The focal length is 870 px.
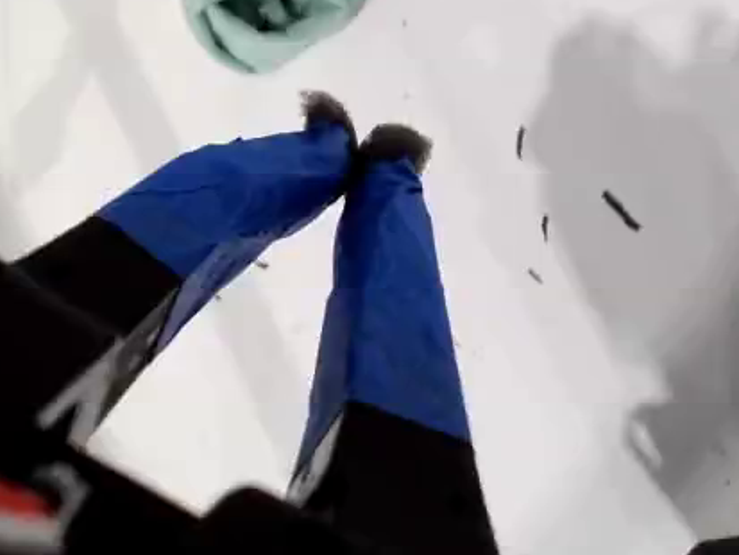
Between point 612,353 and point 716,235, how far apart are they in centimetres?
4.8

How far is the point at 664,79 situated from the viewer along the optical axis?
253 millimetres

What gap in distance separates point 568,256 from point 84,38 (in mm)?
297

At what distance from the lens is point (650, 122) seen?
0.843 ft

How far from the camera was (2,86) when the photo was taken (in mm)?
509

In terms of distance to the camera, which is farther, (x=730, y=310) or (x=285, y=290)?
(x=285, y=290)

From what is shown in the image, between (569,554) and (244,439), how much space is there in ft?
0.512

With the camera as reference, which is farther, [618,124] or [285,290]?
[285,290]

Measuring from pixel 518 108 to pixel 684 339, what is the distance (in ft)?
0.290

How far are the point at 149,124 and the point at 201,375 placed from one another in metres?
0.124

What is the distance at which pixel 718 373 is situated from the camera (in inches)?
9.94

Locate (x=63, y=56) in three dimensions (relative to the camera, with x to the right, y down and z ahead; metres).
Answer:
(-0.164, -0.119, 0.464)

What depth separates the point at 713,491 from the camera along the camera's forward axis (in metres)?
0.258

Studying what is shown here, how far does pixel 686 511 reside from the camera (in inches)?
10.36

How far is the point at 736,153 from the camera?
0.242 m

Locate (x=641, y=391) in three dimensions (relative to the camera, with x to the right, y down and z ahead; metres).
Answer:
(0.081, 0.034, 0.267)

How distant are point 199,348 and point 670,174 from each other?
229 millimetres

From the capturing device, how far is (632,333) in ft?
0.877

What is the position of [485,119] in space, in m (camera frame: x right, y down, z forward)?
(0.039, -0.053, 0.293)

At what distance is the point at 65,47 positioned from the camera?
0.464m

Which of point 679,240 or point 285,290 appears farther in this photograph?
point 285,290
